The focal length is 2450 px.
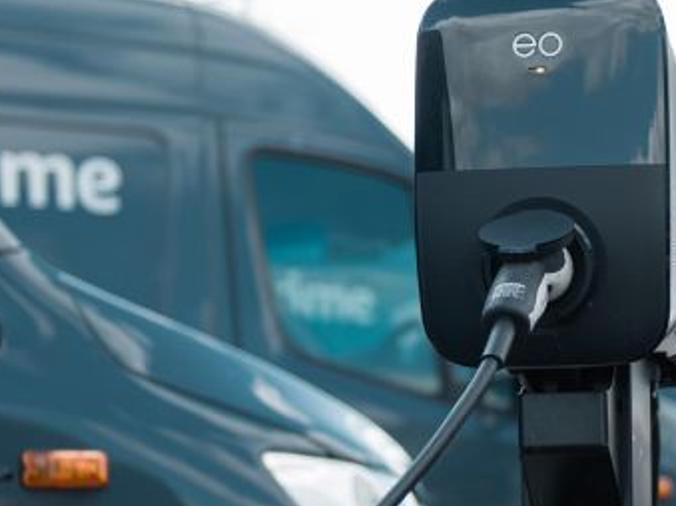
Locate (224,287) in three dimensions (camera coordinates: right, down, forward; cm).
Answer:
(-30, 9, 646)

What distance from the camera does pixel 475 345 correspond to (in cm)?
230

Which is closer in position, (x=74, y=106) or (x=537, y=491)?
(x=537, y=491)

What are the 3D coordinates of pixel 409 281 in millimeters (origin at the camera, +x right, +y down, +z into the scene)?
(199, 80, 6804)

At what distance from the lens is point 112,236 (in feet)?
21.0

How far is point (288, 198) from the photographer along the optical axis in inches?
262

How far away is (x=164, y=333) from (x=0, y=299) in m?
0.29

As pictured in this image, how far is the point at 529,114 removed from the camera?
7.61 ft

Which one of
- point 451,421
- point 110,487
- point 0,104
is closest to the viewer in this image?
point 451,421

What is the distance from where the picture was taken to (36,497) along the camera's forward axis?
350 cm

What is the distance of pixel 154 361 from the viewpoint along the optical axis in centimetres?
367

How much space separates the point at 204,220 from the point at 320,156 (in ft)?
1.38

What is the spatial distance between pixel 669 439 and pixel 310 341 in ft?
3.57

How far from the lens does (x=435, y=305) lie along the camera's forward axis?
2326mm

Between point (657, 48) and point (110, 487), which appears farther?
point (110, 487)

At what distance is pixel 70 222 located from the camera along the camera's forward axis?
6382mm

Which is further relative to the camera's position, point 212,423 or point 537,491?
point 212,423

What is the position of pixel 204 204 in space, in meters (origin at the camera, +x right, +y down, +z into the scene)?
(-0.36, -0.13, 6.50)

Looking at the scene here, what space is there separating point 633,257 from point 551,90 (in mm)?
186

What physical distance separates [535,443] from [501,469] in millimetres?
4498

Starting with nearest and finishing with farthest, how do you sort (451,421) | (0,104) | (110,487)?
(451,421)
(110,487)
(0,104)

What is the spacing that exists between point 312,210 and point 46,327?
315cm

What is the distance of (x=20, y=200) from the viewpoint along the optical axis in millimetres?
6333
